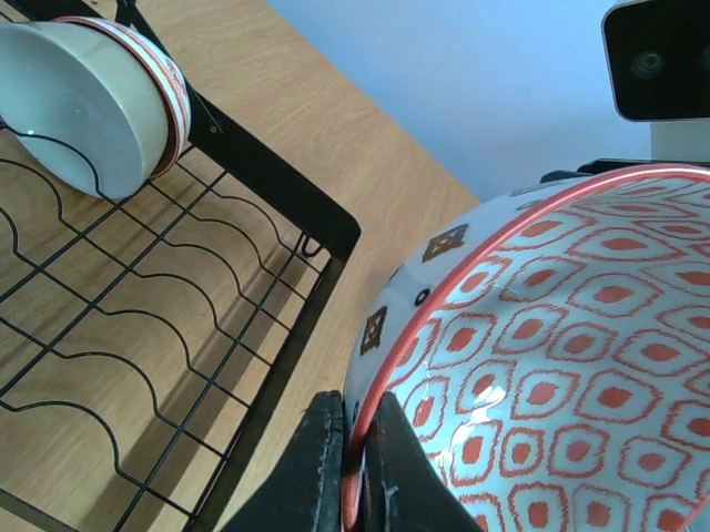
Given the curved dividers at <133, 299> and point <33, 442>, the farther one from the lens is the curved dividers at <133, 299>.
Checking point <392, 231> against the racked bowl at <94, 105>, the one with less depth is the racked bowl at <94, 105>.
Comparing point <21, 461> with point <372, 125>, the nearer to the camera is point <21, 461>.
